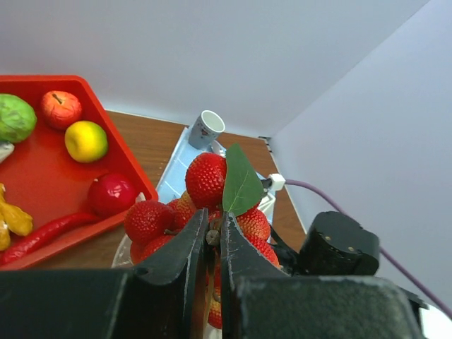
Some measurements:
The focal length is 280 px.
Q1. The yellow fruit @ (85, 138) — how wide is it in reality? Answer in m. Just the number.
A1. 0.071

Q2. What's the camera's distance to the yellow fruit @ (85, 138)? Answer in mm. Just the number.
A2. 464

